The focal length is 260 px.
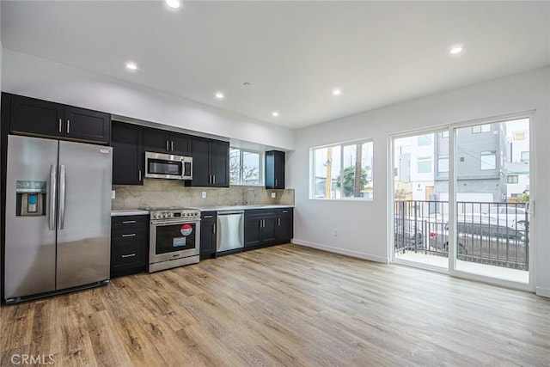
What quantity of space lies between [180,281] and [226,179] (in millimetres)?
2241

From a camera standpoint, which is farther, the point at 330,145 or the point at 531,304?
the point at 330,145

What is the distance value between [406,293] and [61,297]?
3998mm

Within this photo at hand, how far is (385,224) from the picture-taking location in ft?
14.6

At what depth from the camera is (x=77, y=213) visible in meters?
3.04

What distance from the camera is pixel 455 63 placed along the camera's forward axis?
296 centimetres

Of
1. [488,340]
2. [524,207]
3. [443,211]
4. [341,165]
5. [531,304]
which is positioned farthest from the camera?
[341,165]

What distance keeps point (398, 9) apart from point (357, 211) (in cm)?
342

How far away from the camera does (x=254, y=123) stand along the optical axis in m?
5.34

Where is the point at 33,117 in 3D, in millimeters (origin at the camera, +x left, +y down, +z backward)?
(2657, -727, -2814)

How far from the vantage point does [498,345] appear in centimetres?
204

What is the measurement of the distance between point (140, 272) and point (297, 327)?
106 inches

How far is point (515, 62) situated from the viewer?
295 centimetres

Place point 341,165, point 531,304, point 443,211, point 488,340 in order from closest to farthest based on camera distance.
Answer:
point 488,340 → point 531,304 → point 443,211 → point 341,165

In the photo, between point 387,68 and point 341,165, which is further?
point 341,165

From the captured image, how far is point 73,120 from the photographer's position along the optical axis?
3.07 meters

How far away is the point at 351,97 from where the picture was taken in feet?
13.3

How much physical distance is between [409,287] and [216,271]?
8.81 ft

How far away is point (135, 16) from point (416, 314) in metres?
3.85

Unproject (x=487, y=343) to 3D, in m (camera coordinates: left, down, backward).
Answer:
(-1.72, 1.29, -2.07)

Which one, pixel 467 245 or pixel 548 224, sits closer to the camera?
pixel 548 224

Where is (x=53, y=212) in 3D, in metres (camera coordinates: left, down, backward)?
(2.47, 0.33, -2.86)

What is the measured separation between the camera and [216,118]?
4.70 meters
